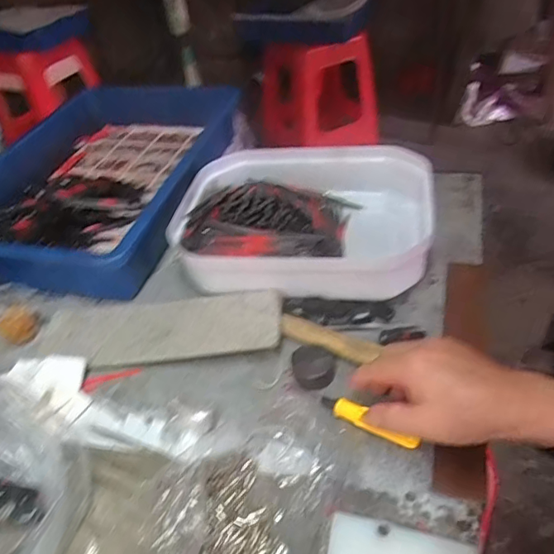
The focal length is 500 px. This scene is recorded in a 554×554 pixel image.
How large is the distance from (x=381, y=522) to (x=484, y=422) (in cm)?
10.0

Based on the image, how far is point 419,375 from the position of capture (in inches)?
13.32

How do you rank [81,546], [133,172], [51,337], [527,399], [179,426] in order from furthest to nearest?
[133,172] → [51,337] → [179,426] → [81,546] → [527,399]

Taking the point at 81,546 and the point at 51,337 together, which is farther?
the point at 51,337

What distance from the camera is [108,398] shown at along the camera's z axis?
45.8 cm

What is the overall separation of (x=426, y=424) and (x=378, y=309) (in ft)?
0.556

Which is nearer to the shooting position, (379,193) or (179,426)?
(179,426)

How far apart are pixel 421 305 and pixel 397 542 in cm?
23.0

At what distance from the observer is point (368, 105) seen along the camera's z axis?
2.016 metres

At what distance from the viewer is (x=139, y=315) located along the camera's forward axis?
522 millimetres

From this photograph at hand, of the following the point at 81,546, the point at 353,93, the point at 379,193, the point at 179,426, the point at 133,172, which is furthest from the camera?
the point at 353,93

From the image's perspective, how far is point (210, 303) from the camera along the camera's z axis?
518mm

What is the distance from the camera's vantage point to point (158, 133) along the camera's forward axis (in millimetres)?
875

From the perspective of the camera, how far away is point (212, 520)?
1.170ft

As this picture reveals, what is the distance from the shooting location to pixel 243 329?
0.477 m

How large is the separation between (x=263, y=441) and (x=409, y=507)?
0.121 m

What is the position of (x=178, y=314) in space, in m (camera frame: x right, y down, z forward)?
(-0.102, 0.039, 0.514)

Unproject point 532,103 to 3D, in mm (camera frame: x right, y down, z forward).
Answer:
(1112, -752, 2163)

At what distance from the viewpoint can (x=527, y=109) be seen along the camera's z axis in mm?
2144

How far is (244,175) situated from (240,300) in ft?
0.695

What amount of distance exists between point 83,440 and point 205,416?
113 millimetres

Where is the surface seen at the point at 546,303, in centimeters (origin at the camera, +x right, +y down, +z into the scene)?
(70.2, 6.8, 129.6)

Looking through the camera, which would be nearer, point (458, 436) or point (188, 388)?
point (458, 436)
